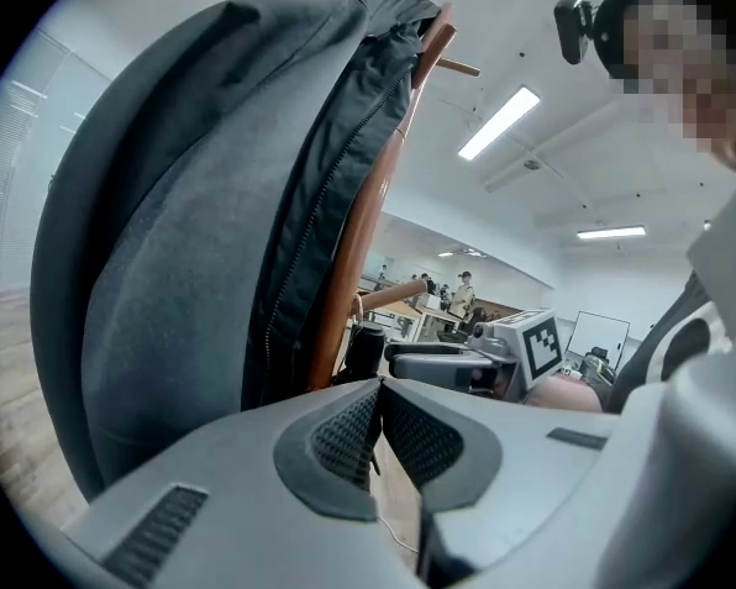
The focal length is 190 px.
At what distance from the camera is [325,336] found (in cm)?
18.5

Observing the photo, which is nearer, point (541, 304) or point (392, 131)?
point (392, 131)

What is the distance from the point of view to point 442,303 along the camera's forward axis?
366.3 centimetres

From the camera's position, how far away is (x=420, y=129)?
90.36 inches

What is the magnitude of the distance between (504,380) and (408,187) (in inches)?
134.31

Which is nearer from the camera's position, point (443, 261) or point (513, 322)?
point (513, 322)

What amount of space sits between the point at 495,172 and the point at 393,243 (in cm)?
250.2

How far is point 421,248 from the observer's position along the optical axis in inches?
157.72

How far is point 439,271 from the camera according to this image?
13.249 ft

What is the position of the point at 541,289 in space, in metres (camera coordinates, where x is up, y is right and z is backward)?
(0.091, 4.441, -3.699)

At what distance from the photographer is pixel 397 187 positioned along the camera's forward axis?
2.892 m

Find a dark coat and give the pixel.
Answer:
(190, 221)

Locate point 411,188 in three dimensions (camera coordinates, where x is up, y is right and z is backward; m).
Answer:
(1.845, 0.749, -2.900)

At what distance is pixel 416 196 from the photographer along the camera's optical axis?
294.1cm

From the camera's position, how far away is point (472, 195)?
9.662 ft

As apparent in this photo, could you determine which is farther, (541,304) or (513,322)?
(541,304)

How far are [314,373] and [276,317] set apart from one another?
0.082 m

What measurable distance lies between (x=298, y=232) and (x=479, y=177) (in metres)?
4.117
